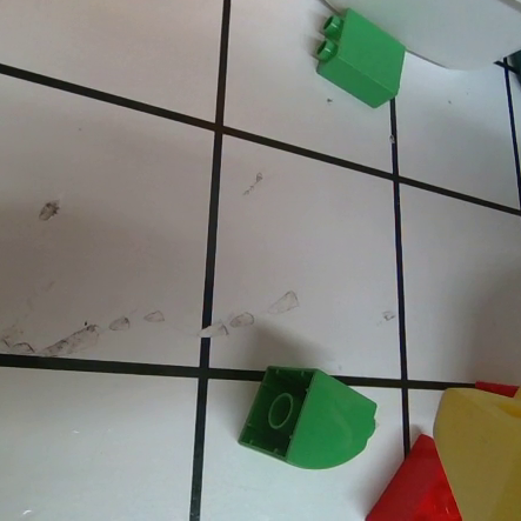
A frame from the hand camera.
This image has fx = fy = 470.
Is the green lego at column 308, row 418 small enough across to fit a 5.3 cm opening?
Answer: Yes
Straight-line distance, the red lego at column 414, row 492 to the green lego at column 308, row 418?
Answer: 7.4 cm
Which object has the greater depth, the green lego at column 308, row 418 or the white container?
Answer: The white container
